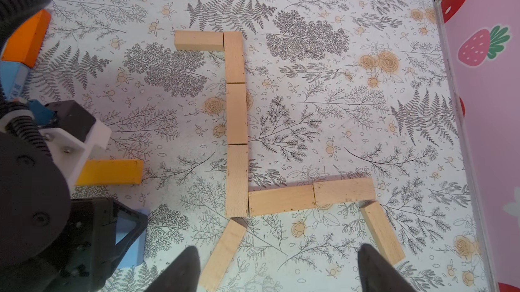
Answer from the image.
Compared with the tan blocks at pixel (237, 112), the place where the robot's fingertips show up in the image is lower.
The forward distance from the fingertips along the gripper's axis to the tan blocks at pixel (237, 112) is 231 millimetres.
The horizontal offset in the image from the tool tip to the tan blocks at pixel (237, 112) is 62 millimetres to the left.
